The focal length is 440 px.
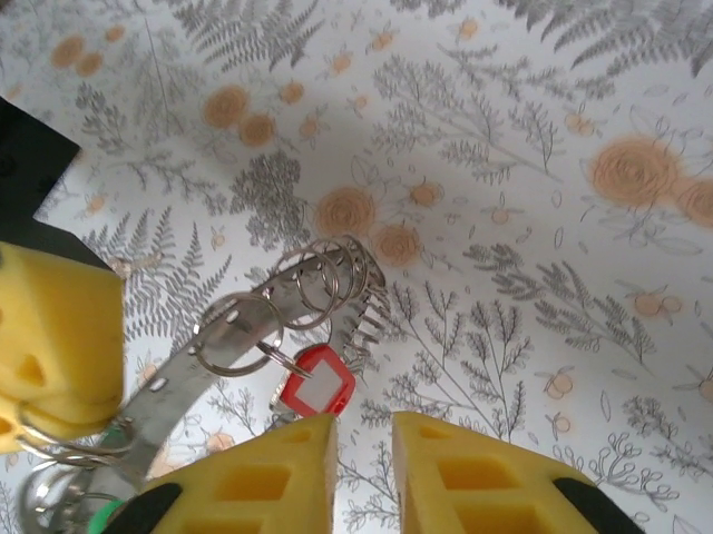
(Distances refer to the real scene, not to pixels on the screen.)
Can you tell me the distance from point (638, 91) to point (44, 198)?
1.018 ft

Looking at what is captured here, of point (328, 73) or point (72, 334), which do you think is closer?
point (72, 334)

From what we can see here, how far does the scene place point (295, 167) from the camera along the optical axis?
310 millimetres

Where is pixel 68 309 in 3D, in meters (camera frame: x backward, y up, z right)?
(-0.091, -0.009, -0.061)

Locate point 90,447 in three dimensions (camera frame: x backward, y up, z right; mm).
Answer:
(-94, -39, -59)

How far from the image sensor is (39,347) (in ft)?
0.278

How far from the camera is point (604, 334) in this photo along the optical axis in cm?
22.5

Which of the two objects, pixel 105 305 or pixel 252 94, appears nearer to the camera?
pixel 105 305

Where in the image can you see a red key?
(319,393)

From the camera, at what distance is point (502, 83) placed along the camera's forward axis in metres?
0.288

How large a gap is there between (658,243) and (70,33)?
0.545m

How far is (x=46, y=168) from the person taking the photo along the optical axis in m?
0.135

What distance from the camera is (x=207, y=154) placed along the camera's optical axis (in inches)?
13.21

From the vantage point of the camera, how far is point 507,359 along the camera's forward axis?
0.766ft

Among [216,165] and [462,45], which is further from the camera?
[216,165]

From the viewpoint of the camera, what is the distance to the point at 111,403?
0.095m
